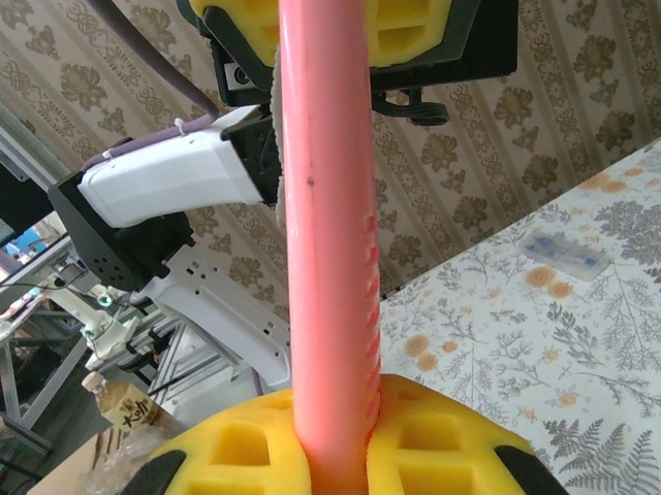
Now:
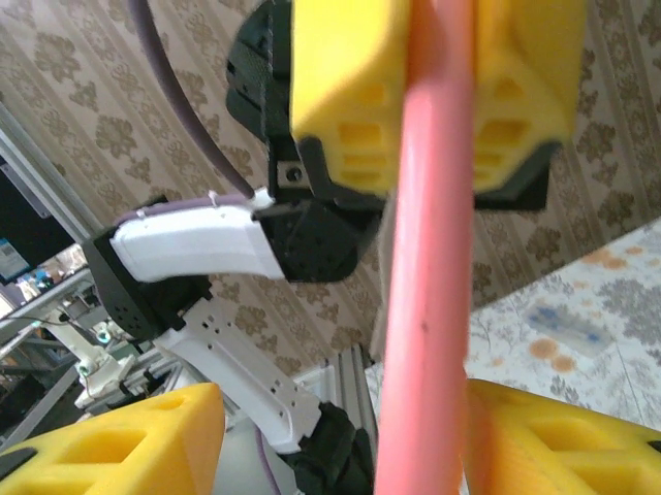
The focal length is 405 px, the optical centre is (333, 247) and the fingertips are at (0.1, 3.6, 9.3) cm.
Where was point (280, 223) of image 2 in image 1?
[251, 138]
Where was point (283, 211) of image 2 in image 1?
[252, 123]
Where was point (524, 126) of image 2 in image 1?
out of view
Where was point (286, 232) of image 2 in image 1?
[259, 147]
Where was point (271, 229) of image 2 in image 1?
[242, 147]
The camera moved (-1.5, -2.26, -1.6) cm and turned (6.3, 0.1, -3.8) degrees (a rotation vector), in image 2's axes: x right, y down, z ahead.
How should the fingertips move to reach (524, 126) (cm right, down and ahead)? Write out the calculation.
Match in image 1: out of view, so can't triangulate
Depth by eye ≈ 7.7 cm
Right of the camera = (x − centre x) × depth ÷ focal length = (524 − 333) × 7.7 ÷ 405 = 3.6 cm
Down from the camera = (y − centre y) × depth ÷ focal length = (126 − 247) × 7.7 ÷ 405 = -2.3 cm
From the fingertips = (right, down, depth) − fingertips = (3.6, -2.3, 7.7) − (0.1, 3.6, 9.3) = (3.5, -5.9, -1.6) cm
If I closed now, would that point be between the fingertips? no
